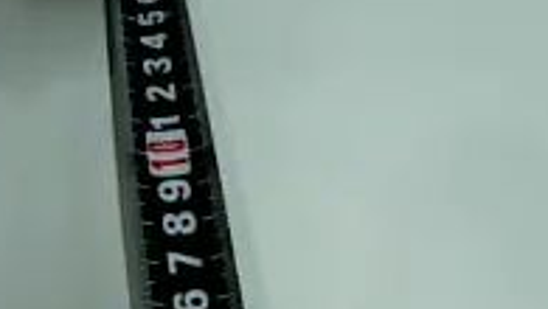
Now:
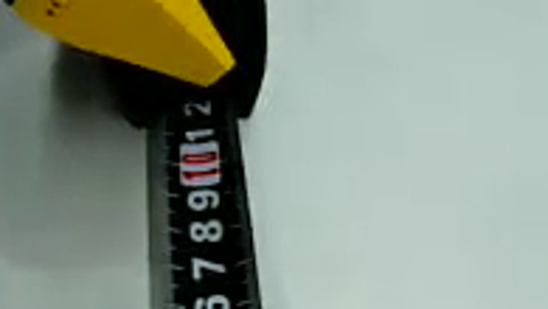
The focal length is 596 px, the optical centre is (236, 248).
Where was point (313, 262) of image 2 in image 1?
[257, 64]
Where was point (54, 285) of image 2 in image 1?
[33, 106]
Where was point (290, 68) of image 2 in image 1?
out of view
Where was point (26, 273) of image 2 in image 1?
[8, 102]
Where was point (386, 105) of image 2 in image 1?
out of view
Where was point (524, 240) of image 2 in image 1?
[449, 40]
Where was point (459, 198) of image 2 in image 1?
[385, 10]
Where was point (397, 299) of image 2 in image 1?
[335, 87]
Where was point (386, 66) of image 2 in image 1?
out of view
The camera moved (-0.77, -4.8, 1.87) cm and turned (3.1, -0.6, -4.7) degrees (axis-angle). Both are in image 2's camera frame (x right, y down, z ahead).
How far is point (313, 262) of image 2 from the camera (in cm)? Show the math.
Same point in image 1: (257, 64)
Lens distortion: too large to triangulate
Estimated depth ≈ 15.3 cm
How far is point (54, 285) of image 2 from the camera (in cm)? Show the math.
Same point in image 1: (33, 106)
Lens distortion: too large to triangulate
Estimated depth ≈ 15.2 cm
